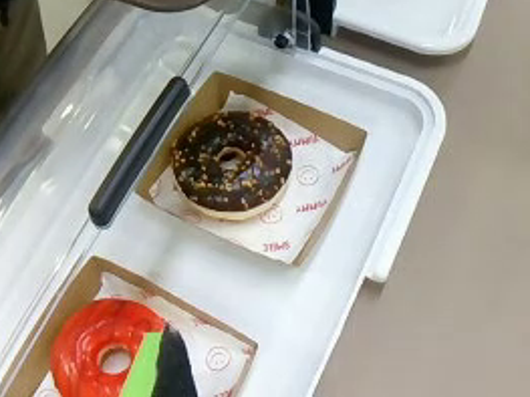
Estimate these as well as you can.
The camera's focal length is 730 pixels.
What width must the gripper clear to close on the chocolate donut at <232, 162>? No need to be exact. 0.09 m
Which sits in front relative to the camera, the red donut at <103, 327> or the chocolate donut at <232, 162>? the red donut
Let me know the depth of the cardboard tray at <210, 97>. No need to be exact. 0.60 m
